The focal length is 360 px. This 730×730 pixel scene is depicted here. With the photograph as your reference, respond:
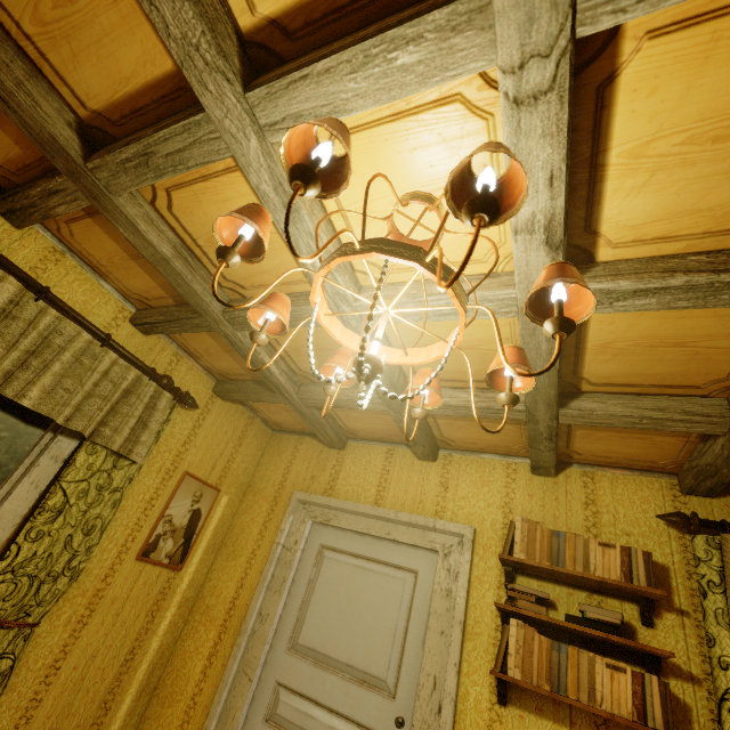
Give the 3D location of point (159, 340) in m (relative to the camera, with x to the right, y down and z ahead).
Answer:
(-1.49, -0.18, 2.65)

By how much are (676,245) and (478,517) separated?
2017 mm

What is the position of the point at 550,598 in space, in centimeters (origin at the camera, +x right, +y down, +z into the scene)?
(109, 138, 215)

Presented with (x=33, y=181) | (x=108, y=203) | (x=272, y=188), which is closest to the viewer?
(x=272, y=188)

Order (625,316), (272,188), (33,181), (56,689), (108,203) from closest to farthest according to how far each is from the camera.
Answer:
1. (272,188)
2. (625,316)
3. (108,203)
4. (33,181)
5. (56,689)

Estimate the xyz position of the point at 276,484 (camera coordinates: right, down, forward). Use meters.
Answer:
(-0.81, 1.09, 3.34)

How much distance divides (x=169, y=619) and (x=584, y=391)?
129 inches

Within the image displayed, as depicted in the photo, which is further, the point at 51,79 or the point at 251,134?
the point at 51,79

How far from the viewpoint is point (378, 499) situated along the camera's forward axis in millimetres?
2908

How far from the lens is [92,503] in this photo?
218 centimetres

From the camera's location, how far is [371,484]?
3.01 metres

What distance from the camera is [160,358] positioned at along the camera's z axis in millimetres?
2660

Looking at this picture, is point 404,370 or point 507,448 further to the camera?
point 507,448

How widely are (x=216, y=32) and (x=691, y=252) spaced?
1.56 m

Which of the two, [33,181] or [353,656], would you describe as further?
[353,656]

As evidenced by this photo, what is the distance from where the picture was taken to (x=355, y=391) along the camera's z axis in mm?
2486

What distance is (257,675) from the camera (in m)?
2.48

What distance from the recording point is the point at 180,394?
8.70 feet

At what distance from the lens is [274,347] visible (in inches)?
95.2

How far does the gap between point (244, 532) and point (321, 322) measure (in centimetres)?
269

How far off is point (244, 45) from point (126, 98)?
0.55 metres

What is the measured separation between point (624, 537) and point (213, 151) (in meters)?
2.89

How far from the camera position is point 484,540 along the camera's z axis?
246cm
